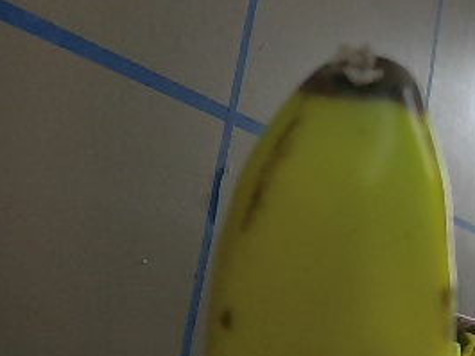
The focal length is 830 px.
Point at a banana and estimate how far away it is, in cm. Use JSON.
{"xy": [332, 353], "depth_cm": 10.9}
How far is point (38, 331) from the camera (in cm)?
43.8
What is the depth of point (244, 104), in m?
0.60
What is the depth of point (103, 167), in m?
0.48
